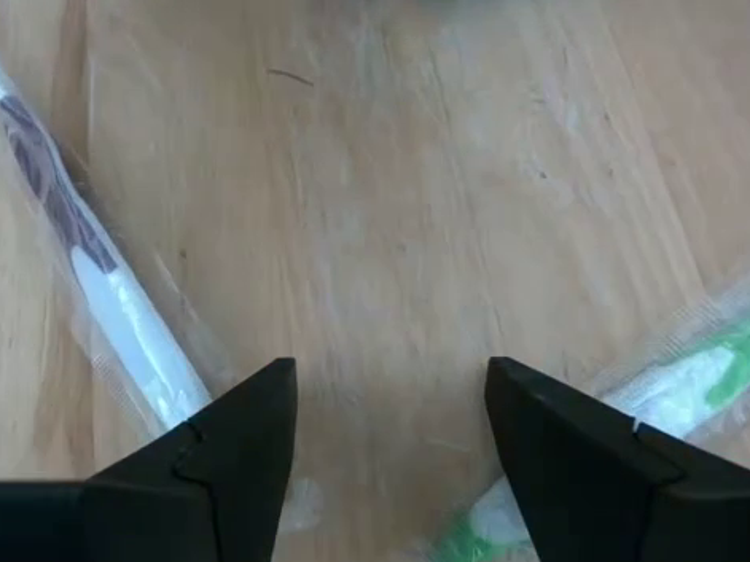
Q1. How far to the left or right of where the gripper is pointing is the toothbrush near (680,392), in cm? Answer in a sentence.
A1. Compared with the fingertips, the toothbrush near (680,392) sits off to the side by 6.0cm to the right.

